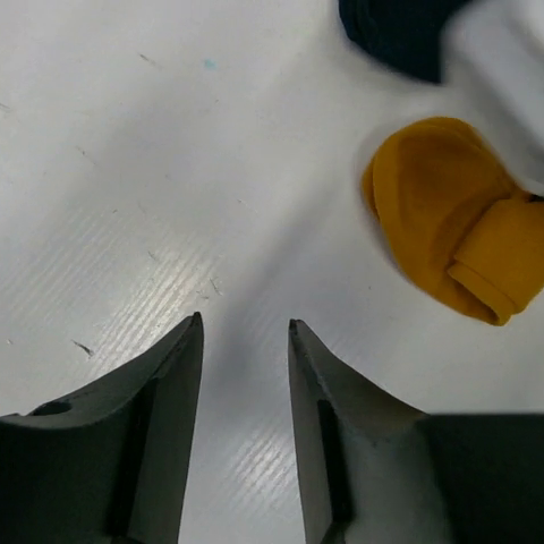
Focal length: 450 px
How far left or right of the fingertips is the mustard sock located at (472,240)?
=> 4.4 inches right
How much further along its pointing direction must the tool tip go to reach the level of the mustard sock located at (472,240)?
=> 3.0 inches
